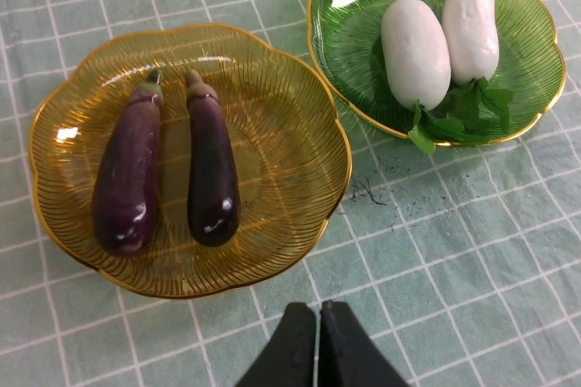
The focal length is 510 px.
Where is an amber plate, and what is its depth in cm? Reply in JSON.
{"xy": [276, 101], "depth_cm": 47.5}
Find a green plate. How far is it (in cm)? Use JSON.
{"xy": [345, 44], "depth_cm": 51.4}
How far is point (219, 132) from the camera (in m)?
0.42
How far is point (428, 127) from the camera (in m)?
0.44
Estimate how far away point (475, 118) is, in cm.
46.5
